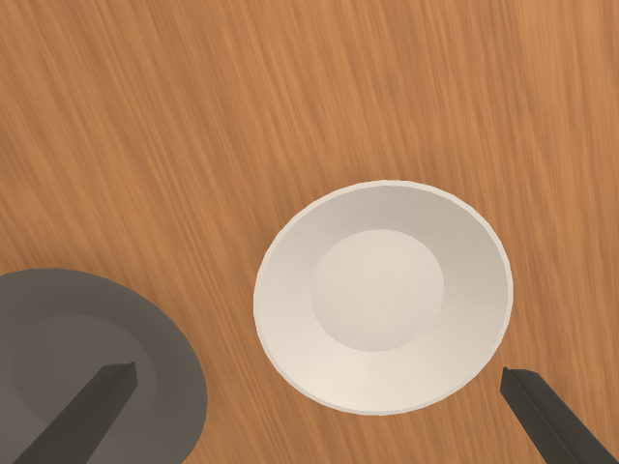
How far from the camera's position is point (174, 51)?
0.698 feet

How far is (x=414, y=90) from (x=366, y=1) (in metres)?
0.051

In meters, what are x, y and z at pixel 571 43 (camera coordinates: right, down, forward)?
(0.138, -0.100, 0.212)

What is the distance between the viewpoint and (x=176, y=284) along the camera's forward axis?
0.824ft

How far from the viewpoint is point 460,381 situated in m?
0.245

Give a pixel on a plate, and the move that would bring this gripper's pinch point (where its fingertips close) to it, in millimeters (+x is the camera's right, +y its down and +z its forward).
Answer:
(82, 338), offset (-146, 39, 175)

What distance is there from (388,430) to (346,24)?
10.27 inches

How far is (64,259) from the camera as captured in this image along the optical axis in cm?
24.6

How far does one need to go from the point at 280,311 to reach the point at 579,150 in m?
0.195

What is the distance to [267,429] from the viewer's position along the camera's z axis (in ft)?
0.929

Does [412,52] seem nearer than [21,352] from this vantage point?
Yes

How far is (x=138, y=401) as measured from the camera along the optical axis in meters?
0.271

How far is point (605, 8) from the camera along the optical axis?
207 mm

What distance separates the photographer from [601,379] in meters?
0.272

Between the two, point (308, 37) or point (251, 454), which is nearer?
point (308, 37)

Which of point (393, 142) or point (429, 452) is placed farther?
point (429, 452)

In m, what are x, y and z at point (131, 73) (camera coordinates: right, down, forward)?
(-0.096, -0.085, 0.216)

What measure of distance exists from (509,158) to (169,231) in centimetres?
20.2
